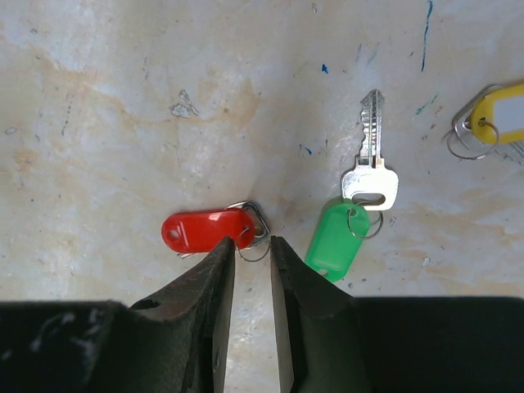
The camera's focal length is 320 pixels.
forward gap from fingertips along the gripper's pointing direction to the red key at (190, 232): 0.010 meters.
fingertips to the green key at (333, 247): 0.040 meters.
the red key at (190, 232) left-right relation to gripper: Left.
